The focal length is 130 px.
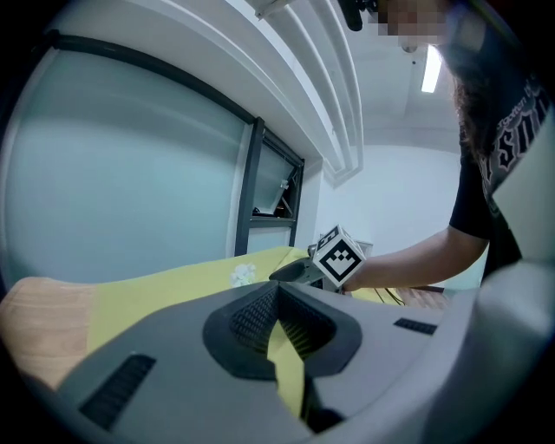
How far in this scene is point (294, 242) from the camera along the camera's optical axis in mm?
1741

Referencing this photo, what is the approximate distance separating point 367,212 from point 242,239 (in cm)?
216.3

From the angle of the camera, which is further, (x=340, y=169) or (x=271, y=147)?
(x=340, y=169)

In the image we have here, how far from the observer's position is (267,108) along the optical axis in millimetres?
801

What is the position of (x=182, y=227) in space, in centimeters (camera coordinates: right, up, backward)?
(-59.8, -4.6, -71.2)

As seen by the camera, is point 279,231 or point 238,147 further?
point 279,231

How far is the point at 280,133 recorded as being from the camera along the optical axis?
1.126m

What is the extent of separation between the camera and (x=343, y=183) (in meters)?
2.277

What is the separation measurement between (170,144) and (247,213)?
27.41 inches

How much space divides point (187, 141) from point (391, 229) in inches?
111.71

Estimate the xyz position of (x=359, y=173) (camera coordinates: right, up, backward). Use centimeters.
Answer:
(150.0, 86.1, -212.1)

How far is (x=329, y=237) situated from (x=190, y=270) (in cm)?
50.3

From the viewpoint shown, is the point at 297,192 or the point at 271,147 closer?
the point at 271,147

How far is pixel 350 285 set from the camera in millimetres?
247

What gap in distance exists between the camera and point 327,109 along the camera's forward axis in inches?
36.37

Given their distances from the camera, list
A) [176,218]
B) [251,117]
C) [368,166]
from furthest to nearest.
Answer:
1. [368,166]
2. [251,117]
3. [176,218]

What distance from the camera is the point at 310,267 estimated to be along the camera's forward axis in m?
0.248

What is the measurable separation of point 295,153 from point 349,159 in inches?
40.77

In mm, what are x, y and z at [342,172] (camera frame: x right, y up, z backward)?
(1222, 926, -2279)

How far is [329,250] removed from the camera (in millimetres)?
193

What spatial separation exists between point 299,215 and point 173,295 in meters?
1.568

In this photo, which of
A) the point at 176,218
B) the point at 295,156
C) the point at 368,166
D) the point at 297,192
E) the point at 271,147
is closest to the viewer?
the point at 176,218

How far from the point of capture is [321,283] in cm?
21.3
